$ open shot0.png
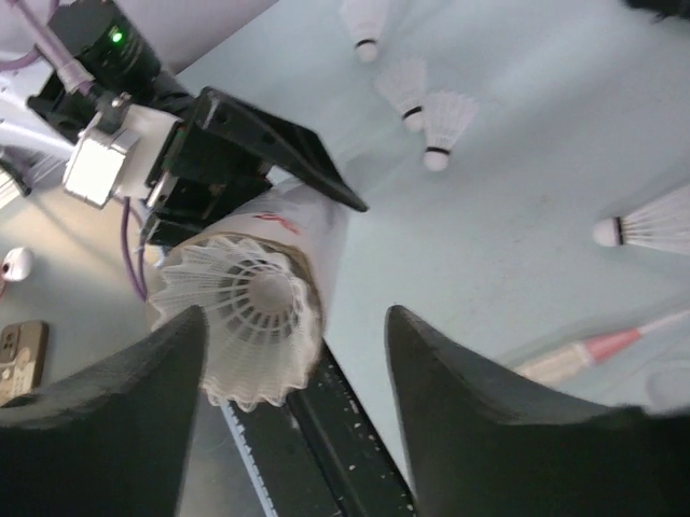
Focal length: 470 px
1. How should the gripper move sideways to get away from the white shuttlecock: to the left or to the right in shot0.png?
left
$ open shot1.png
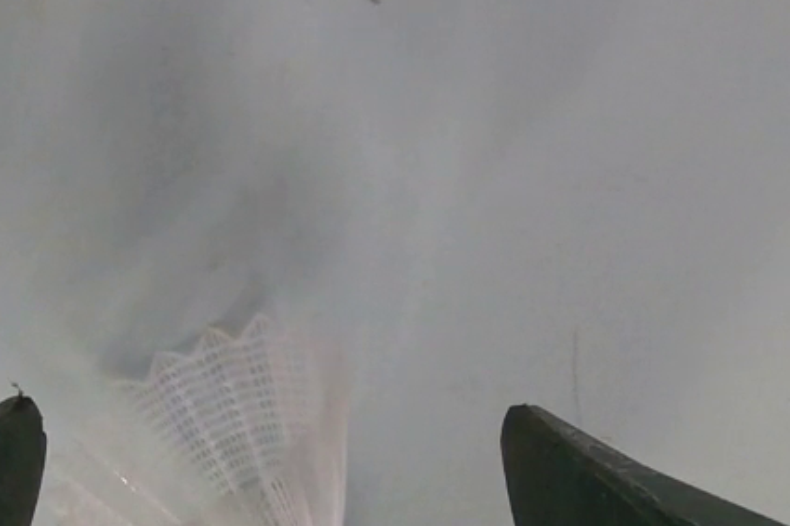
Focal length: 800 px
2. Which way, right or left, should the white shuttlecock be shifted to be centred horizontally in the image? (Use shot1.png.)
right
